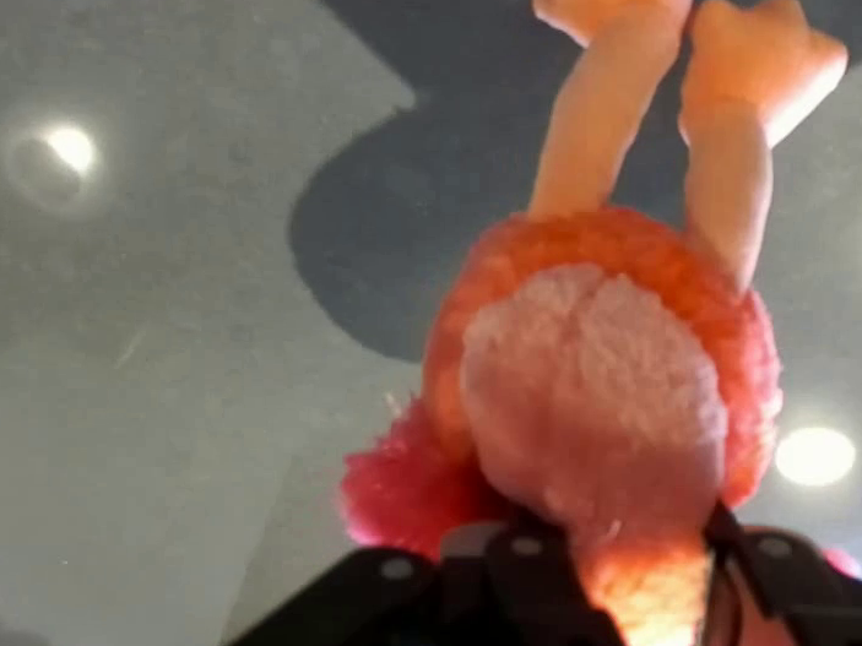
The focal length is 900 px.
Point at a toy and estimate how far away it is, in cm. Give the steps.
Pixel: (590, 416)
Edge pixels: (457, 281), (777, 363)
Size in pixels = sqrt((777 - 457)**2 + (363 - 281)**2) = 330 px
Real size ~ 5.8 cm
Depth = focal length * real size / size in pixels = 900 * 5.8 / 330 = 15.8 cm
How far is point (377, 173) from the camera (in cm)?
27.6
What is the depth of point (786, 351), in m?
0.30
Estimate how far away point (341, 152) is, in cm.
27.4
